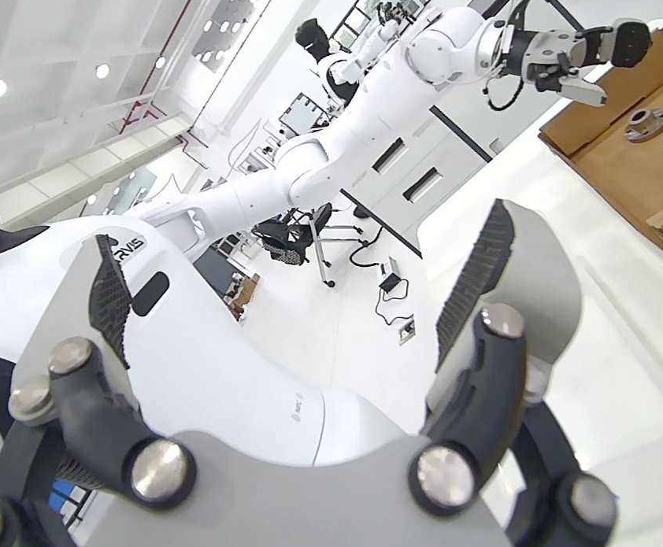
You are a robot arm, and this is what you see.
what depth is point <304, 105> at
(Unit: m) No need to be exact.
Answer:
4.40 meters
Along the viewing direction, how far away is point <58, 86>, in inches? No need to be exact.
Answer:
159 inches
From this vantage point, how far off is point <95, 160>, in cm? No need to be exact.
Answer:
511 centimeters
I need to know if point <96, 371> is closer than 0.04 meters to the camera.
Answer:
no
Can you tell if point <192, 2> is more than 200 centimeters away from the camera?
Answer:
yes
